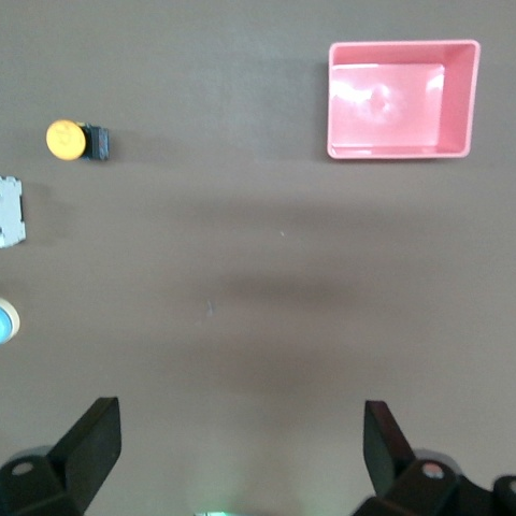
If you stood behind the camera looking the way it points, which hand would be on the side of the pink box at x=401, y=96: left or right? right
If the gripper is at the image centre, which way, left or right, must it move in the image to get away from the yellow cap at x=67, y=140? right
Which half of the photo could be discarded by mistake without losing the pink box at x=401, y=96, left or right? left
